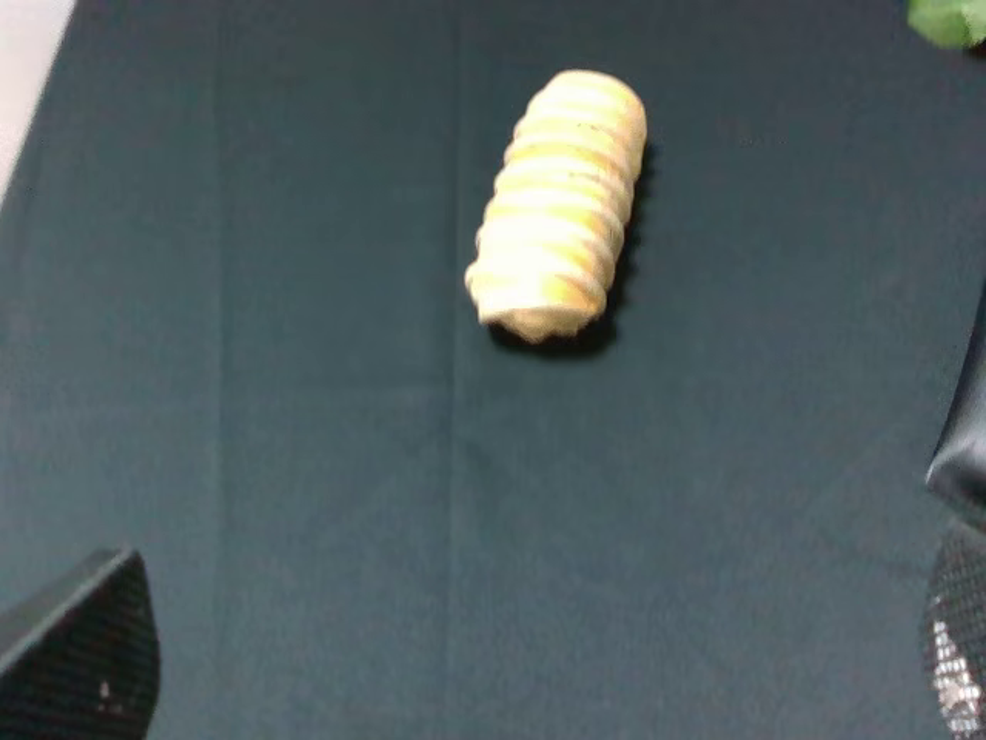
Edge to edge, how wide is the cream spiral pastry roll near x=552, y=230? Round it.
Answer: 6 centimetres
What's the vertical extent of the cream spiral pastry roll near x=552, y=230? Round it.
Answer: 5 centimetres
